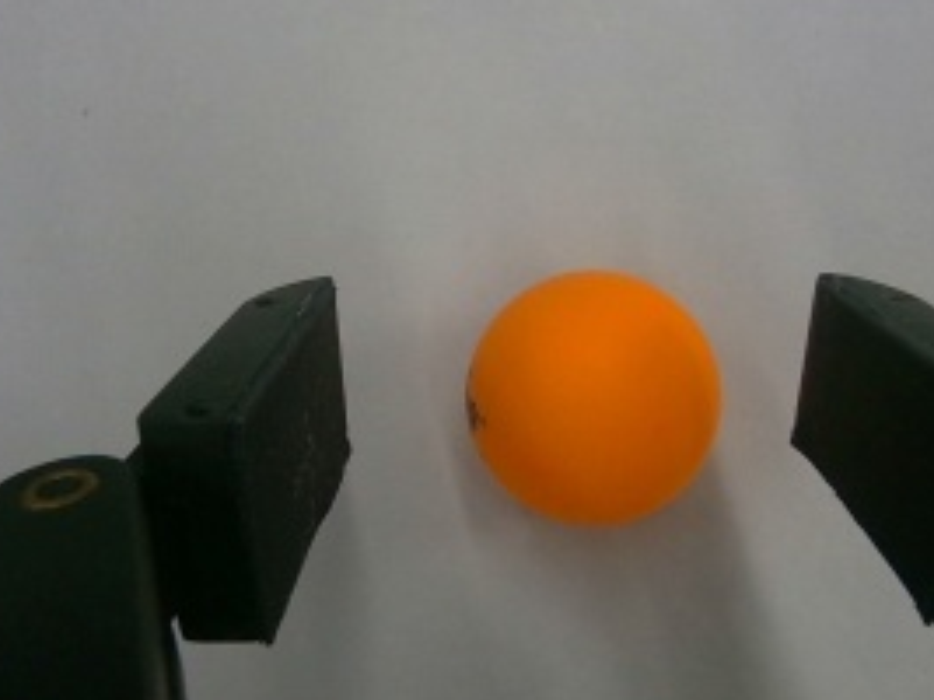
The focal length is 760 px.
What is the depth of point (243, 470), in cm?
7.1
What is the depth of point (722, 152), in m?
0.152
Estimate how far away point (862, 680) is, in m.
0.133
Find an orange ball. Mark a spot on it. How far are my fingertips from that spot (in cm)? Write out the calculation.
Where the fingertips would meet: at (580, 390), depth ≈ 11.2 cm
Orange ball: at (596, 386), depth ≈ 10.9 cm
Ahead = object depth - fingertip depth = 10.9 - 11.2 = -0.3 cm
Right of the fingertips ≈ 0.2 cm
Down from the fingertips ≈ -0.1 cm
Total distance = √(ahead² + right² + down²) = √((-0.3)² + 0.2² + (-0.1)²) = 0.4 cm
